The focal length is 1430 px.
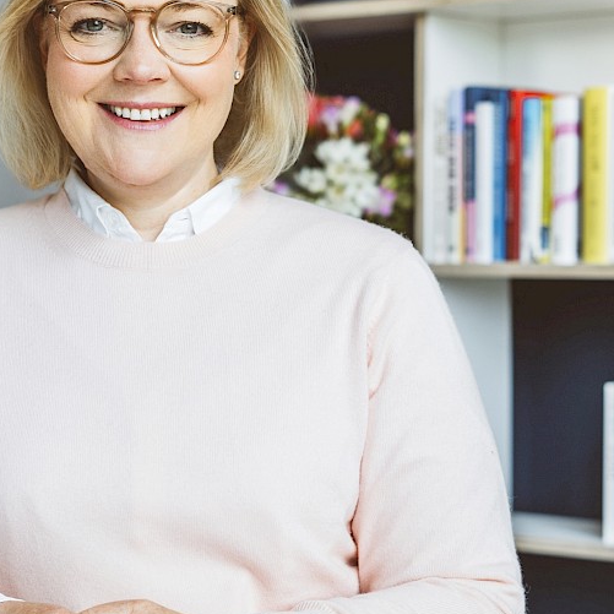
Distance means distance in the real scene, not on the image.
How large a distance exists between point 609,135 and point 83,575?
1193 millimetres

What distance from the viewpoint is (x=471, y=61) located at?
2516 millimetres

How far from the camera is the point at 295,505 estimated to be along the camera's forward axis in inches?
59.8

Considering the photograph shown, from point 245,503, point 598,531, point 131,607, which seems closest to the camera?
point 131,607

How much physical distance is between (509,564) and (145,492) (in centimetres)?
39

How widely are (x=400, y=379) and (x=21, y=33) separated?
62cm

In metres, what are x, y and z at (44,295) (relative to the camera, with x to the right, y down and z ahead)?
(-0.30, -0.01, 1.65)

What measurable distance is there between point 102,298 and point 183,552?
301 mm

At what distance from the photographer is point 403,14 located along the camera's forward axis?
2.41 metres

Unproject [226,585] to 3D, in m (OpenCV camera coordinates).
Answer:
(-0.09, 0.29, 1.53)

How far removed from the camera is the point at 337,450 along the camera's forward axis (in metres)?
1.54

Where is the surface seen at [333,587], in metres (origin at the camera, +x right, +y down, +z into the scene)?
(0.03, 0.31, 1.57)

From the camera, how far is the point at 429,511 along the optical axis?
4.93ft

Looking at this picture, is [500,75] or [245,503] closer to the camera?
[245,503]

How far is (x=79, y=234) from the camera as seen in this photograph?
1.68 metres

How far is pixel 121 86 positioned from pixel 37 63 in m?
0.20

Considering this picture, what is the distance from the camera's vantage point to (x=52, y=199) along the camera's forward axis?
176cm

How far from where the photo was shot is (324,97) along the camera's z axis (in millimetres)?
2646

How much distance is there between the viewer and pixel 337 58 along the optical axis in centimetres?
277

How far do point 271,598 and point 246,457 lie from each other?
0.53 ft

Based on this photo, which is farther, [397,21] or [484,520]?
[397,21]

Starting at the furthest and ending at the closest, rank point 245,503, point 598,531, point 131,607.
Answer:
point 598,531, point 245,503, point 131,607
